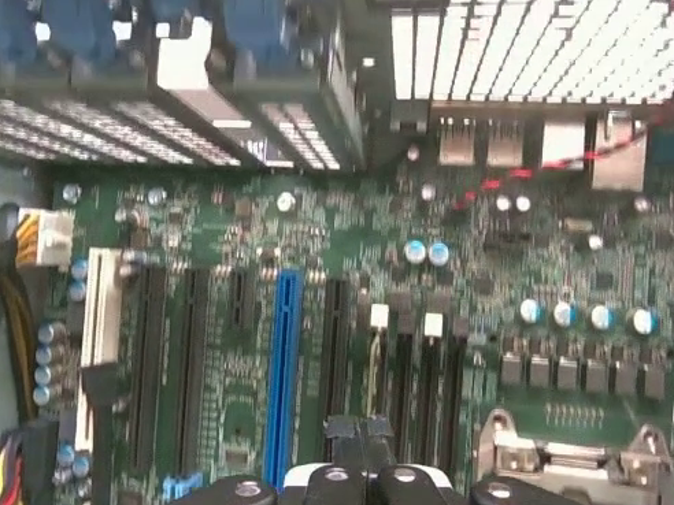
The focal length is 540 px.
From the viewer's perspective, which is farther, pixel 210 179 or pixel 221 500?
pixel 210 179

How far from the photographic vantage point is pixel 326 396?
22.1 centimetres

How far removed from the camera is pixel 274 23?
10.9 cm

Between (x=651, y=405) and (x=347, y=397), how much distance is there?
11.7 cm

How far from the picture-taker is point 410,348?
21.8 cm

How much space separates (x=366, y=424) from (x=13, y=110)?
13.4cm

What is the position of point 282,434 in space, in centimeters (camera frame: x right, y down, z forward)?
(-2.2, 7.4, 21.8)

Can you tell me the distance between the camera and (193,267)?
226 mm

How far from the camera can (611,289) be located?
212 millimetres

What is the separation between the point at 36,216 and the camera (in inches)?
8.60

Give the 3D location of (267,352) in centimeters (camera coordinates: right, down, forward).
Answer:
(-3.0, 4.3, 22.9)

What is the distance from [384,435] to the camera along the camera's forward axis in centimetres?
14.1

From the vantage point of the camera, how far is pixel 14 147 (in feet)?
0.68

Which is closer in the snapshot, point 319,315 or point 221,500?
point 221,500

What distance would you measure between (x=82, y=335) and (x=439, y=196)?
0.17m

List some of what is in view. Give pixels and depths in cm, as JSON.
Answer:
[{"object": "processor socket", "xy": [570, 450], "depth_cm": 20.9}]

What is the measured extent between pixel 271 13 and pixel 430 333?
0.430 feet

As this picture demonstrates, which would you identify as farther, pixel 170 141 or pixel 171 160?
pixel 171 160
